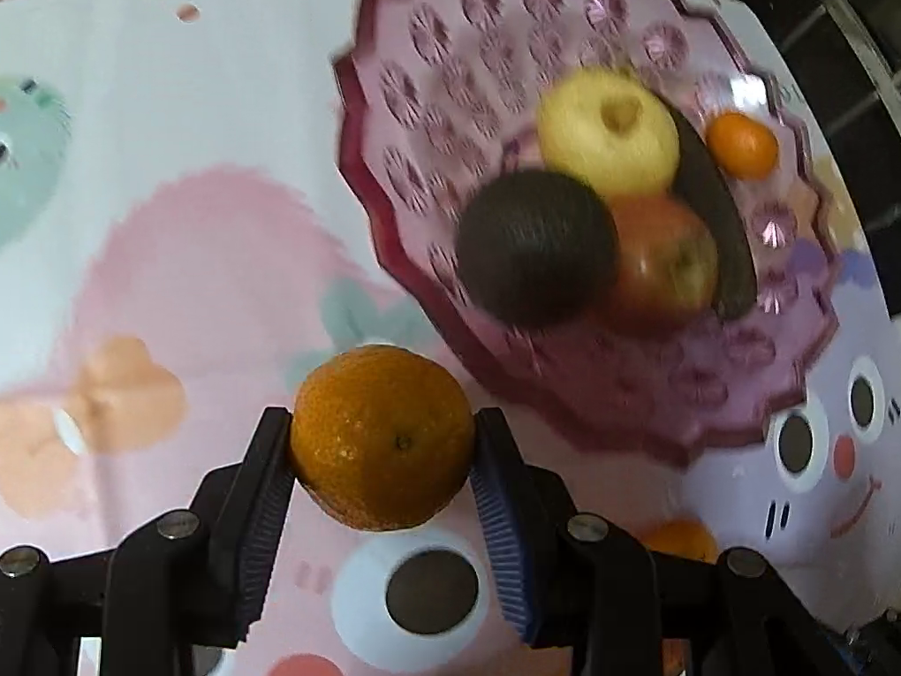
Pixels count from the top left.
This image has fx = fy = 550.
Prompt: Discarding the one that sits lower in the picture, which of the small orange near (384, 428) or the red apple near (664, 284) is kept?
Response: The red apple.

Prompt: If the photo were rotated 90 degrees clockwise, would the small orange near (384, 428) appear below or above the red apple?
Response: Above.

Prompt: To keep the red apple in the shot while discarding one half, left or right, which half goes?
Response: Left.

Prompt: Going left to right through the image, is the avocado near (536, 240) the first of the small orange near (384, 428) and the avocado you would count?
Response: No.

